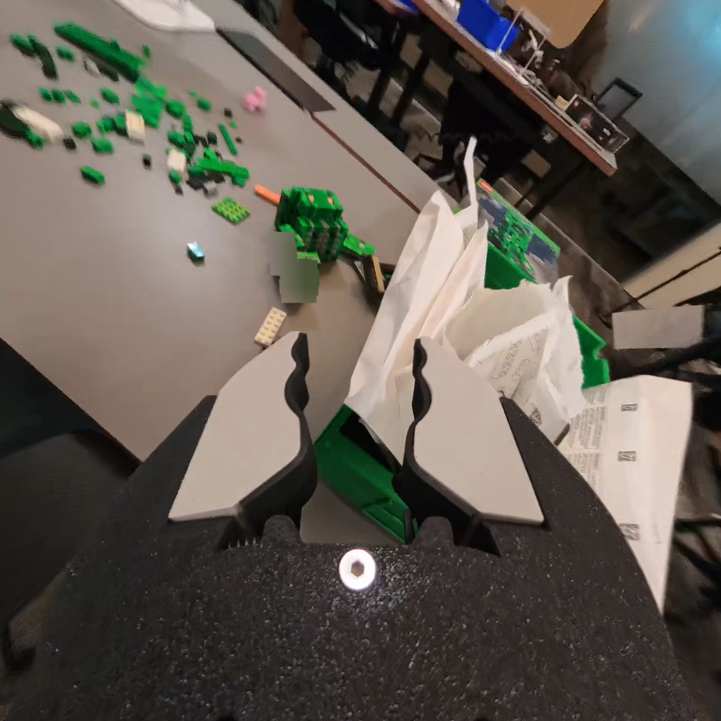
closest between the printed sheet at x=632, y=460 and the cream plate at x=270, y=326: The printed sheet.
closest between the green box at x=351, y=464 and the built green block model at x=312, y=222: The green box.
closest between the spot at x=631, y=599 and the spot at x=445, y=384: The spot at x=631, y=599.
closest between the spot at x=595, y=297 and the spot at x=374, y=628: The spot at x=374, y=628.
closest between the spot at x=692, y=563 and the spot at x=562, y=482: The spot at x=562, y=482.
the spot at x=50, y=499 depth: 200 millimetres.
the spot at x=692, y=563 to the printed sheet at x=632, y=460 dist: 2046 millimetres.
